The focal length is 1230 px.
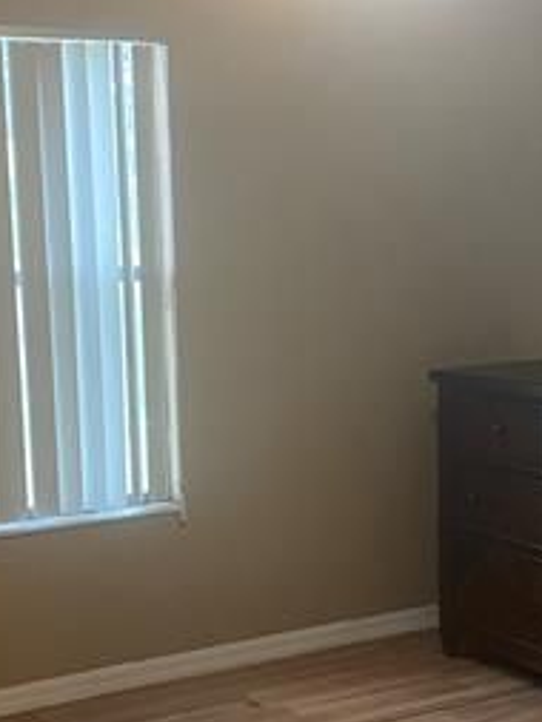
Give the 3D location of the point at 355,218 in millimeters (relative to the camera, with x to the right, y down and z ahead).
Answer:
(287, -489, 4323)

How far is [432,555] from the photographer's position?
15.2 ft

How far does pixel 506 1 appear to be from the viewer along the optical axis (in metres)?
4.50

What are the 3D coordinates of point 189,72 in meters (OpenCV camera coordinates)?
(-0.26, -0.91, 3.95)

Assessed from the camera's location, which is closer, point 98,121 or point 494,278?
point 98,121

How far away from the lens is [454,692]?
394cm

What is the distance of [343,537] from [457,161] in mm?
1409

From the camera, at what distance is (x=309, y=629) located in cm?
435

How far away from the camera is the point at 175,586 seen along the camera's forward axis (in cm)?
406

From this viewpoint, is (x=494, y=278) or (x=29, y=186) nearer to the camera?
(x=29, y=186)

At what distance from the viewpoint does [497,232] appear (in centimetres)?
461

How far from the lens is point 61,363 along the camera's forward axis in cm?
381

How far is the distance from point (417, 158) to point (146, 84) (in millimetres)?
1046

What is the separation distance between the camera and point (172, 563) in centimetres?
405

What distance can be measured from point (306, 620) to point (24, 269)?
161 centimetres

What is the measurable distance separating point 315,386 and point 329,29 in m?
1.19

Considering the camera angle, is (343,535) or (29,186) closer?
(29,186)

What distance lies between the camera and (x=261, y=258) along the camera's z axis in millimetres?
4144

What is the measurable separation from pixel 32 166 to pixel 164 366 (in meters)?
0.77

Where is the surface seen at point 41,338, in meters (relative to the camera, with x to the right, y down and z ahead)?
(-0.71, -0.07, 3.77)

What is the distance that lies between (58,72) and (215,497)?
1.45 metres
